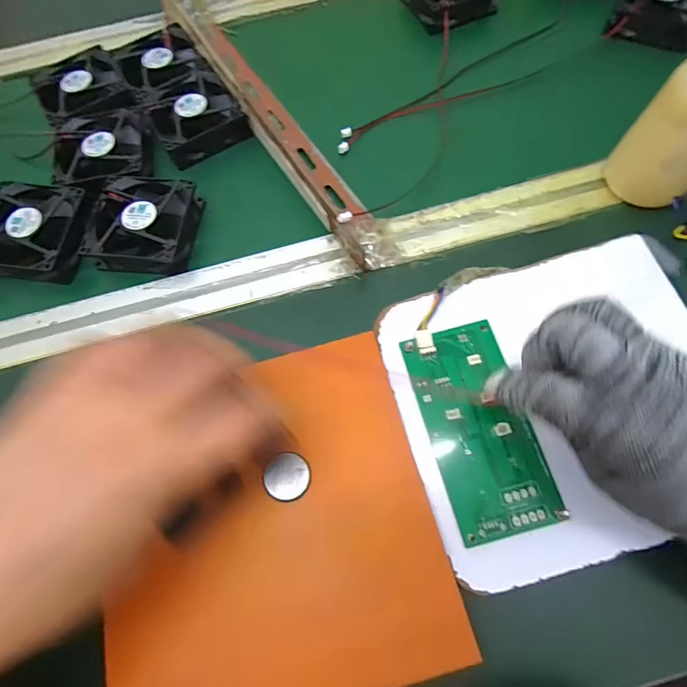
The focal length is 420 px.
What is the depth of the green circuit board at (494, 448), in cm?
27.3
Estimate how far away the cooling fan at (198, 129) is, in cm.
39.6
